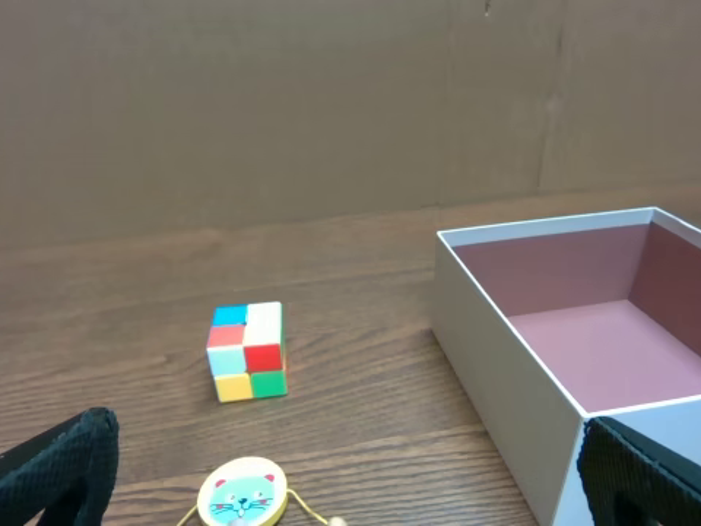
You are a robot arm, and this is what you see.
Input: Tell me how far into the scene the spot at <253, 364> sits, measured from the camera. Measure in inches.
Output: The depth is 12.7 inches.
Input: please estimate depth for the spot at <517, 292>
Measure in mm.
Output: The camera is 403 millimetres from the spot at <517, 292>.
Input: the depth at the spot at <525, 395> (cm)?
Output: About 24.7 centimetres.
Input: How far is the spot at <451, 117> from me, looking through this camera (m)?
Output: 0.587 metres, roughly.
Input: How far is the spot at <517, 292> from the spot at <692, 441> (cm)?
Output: It comes to 19.5 centimetres.
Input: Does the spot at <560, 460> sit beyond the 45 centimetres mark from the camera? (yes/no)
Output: No.
